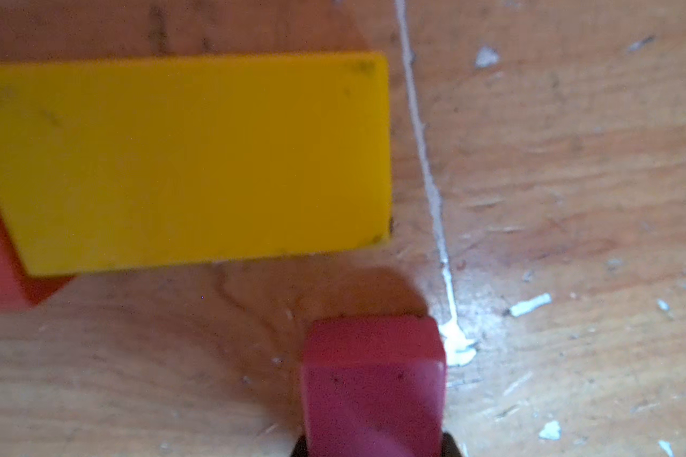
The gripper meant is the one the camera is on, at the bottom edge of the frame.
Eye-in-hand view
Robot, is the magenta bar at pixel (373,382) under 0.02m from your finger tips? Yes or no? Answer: no
